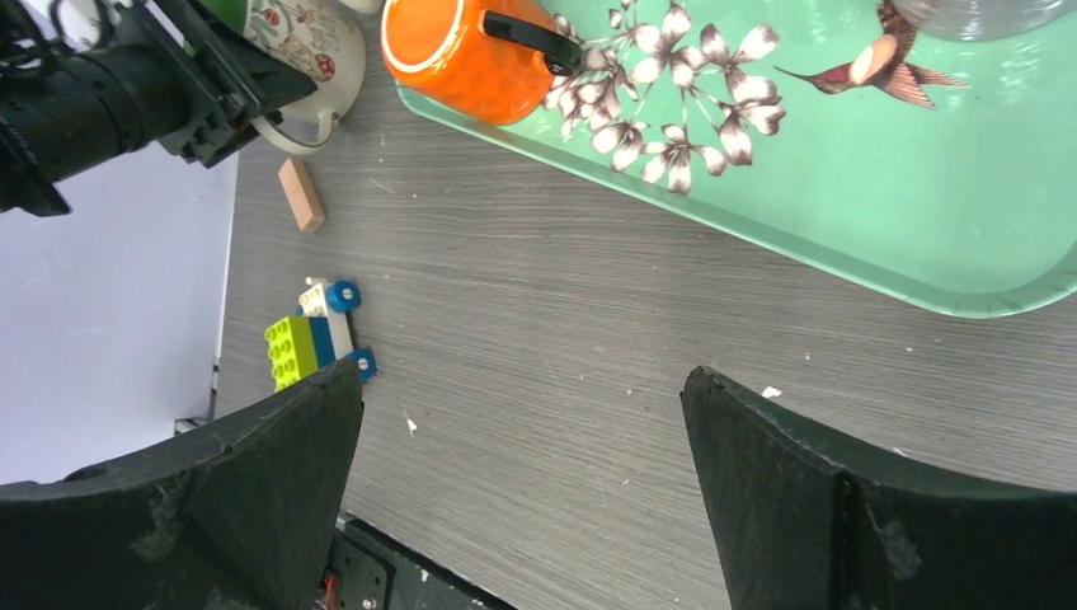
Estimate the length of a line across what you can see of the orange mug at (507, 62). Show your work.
True size ≈ 12.1 cm
Endpoints: (385, 62), (581, 62)
Size in the image = 581 − 385 = 196 px
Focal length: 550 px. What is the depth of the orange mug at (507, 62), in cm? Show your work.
Depth = focal length × true size ÷ size in the image = 550 × 12.1 ÷ 196 = 34.0 cm
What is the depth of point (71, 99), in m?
0.299
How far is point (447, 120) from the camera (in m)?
0.410
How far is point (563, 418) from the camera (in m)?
0.369
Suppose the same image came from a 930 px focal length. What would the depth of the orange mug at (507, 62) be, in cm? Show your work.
Depth = focal length × true size ÷ size in the image = 930 × 12.1 ÷ 196 = 57.4 cm
